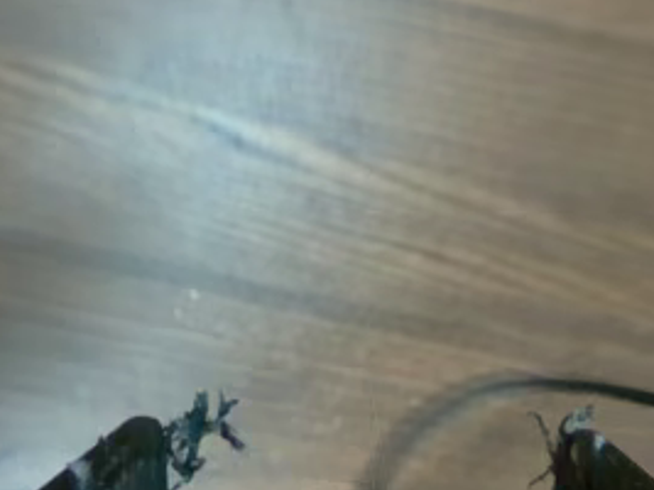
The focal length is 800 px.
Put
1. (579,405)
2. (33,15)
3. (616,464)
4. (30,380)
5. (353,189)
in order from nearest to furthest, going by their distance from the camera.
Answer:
(616,464) → (33,15) → (30,380) → (353,189) → (579,405)

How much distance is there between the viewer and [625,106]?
43.4 centimetres

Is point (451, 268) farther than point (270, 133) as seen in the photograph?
Yes

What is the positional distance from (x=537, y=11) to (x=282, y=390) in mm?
235

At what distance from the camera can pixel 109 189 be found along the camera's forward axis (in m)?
0.354

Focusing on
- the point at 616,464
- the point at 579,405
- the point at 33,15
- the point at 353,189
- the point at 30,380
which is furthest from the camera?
the point at 579,405

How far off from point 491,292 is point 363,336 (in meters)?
0.074

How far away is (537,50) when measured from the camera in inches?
16.21

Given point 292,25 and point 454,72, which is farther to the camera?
point 454,72

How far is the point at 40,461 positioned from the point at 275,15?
224mm

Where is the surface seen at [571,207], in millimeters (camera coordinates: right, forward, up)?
(135, 432, 21)

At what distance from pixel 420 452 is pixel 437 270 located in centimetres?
9.5

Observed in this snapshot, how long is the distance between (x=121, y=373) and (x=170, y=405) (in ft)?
0.090

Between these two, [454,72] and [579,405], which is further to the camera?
[579,405]

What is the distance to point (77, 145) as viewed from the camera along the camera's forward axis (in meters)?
0.347

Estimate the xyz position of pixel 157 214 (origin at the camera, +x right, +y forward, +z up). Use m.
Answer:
(-0.075, 0.362, 0.014)

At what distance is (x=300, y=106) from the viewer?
0.375 m

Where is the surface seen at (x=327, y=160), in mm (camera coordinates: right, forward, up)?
(1, 384, 41)

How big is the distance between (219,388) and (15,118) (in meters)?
0.151

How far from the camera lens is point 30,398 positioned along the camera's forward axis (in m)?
0.357

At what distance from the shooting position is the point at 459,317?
0.418 metres

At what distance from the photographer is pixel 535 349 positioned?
43.7 centimetres

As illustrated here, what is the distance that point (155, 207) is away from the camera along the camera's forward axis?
0.361 metres
